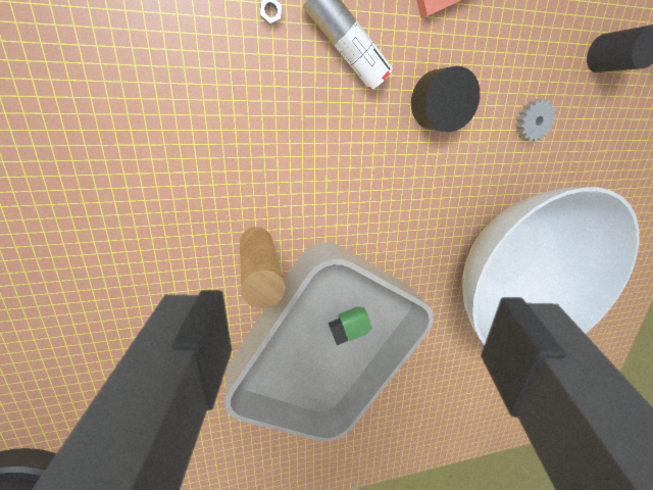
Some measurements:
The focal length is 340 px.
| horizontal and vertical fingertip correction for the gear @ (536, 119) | 7.0 inches right; 0.5 inches up |
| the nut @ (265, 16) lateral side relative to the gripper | Left |
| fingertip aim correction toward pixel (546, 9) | 6.5 inches right; 3.7 inches up |
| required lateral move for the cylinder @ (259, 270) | Left |
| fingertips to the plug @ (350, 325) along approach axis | 6.6 inches |
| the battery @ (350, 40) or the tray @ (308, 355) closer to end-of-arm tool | The battery |
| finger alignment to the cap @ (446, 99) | 3.1 inches right; 1.3 inches up |
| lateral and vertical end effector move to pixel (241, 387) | 3.7 inches left; 8.7 inches down |
